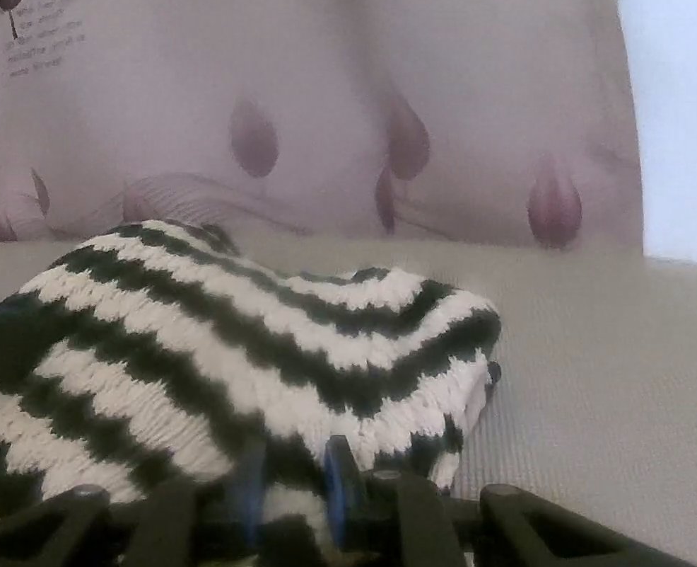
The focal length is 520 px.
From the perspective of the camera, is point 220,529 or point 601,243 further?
point 601,243

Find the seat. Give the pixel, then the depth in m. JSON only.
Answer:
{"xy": [654, 388], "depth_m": 0.245}

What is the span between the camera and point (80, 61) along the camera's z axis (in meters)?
0.47

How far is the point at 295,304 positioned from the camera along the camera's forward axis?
0.20m

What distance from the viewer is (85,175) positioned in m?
0.54

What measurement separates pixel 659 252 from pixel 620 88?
160 millimetres

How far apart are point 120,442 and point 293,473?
0.05 m

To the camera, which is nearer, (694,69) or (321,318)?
(321,318)

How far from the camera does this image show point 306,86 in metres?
0.48

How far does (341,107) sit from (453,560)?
1.525 feet

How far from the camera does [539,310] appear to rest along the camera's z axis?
34.5 cm

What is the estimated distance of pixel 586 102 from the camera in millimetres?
417

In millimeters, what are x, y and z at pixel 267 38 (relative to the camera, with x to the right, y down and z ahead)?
(-73, -239, 469)

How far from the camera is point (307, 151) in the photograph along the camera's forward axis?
0.50 metres

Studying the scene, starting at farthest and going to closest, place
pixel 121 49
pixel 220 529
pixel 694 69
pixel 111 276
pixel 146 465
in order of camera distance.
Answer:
pixel 121 49 > pixel 694 69 > pixel 111 276 > pixel 146 465 > pixel 220 529

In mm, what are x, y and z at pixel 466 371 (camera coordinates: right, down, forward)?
(39, 28, 168)

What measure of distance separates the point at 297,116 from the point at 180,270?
33.8 cm

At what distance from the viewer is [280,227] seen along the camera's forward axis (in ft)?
1.77
